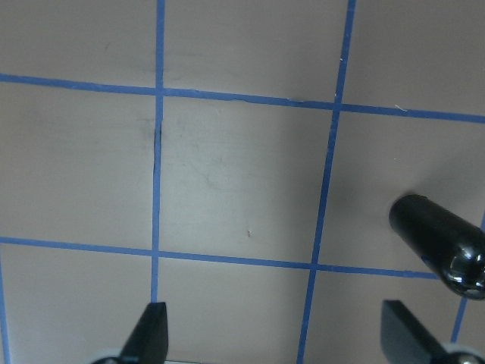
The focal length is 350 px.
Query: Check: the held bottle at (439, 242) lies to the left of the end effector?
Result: No
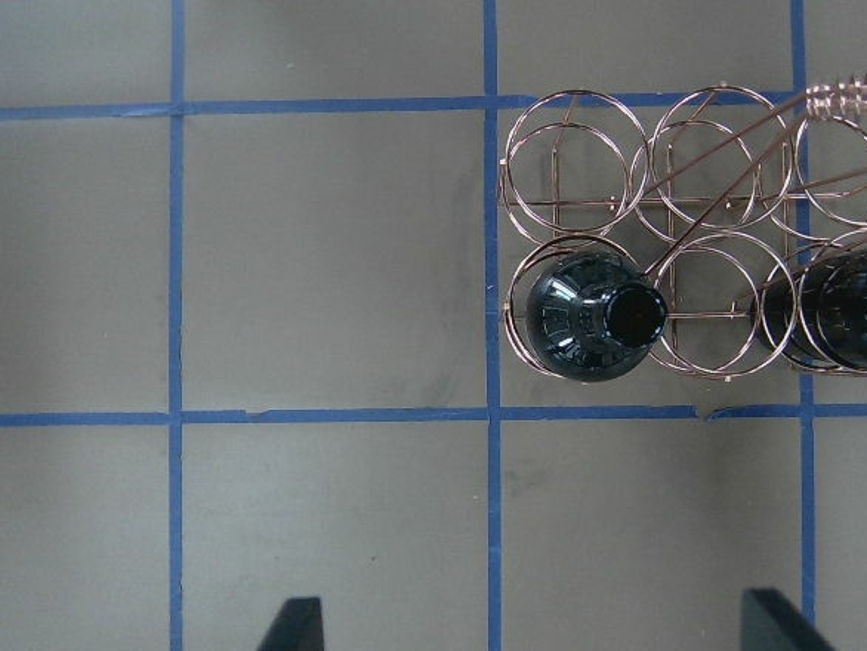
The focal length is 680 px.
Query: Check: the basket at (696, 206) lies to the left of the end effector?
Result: No
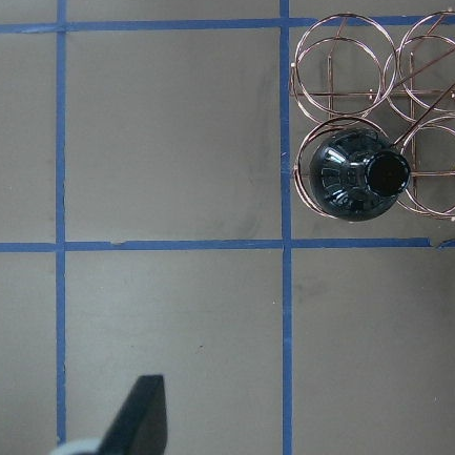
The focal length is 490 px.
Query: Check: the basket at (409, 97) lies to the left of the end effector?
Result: No
